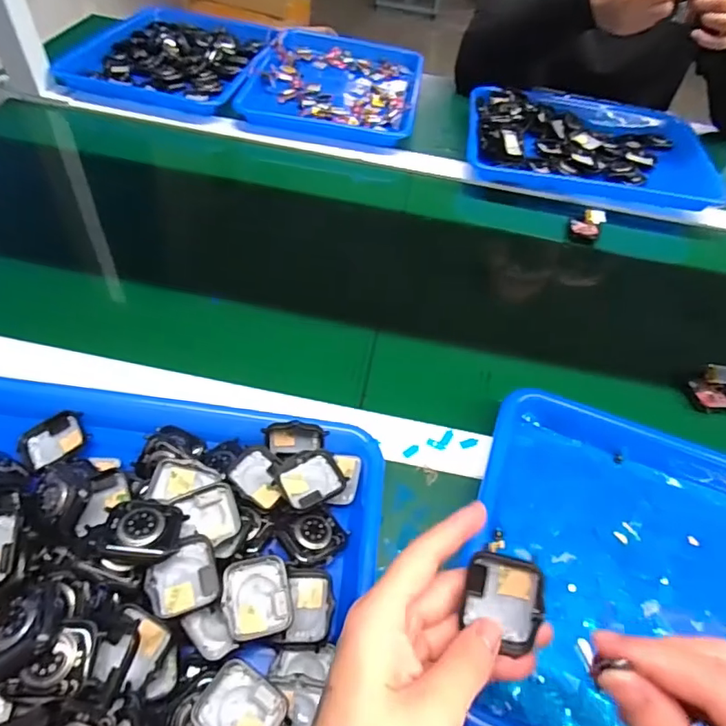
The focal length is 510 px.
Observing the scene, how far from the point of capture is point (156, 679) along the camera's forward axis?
28.3 centimetres

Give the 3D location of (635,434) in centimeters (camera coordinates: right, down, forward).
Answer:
(22.5, 5.9, 42.5)

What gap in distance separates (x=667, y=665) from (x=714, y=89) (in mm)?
941

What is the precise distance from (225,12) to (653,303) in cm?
150.2

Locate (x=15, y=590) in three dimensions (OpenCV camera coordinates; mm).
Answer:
(-190, 124, 281)

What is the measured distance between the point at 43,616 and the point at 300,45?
0.88m

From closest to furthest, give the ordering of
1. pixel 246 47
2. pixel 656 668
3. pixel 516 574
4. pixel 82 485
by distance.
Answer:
pixel 656 668 → pixel 516 574 → pixel 82 485 → pixel 246 47

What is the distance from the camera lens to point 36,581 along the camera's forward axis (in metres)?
0.29

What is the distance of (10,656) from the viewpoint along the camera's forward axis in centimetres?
25.3

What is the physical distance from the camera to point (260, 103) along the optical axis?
714mm

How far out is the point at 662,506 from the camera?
39.9 cm

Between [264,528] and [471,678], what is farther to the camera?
[264,528]

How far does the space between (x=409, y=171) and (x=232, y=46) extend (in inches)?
14.74

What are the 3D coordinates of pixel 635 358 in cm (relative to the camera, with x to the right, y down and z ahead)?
(56.4, -0.9, 106.5)

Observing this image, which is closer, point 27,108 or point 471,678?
point 471,678

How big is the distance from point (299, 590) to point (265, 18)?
1.83 metres

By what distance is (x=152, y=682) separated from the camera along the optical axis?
0.28 m

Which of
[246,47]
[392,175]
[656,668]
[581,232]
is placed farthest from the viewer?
[246,47]

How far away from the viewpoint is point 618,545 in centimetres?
37.3

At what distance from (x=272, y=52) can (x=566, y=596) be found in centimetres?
82.0

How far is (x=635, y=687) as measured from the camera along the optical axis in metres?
0.21

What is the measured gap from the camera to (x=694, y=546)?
1.249 ft

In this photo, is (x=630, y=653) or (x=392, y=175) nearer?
(x=630, y=653)
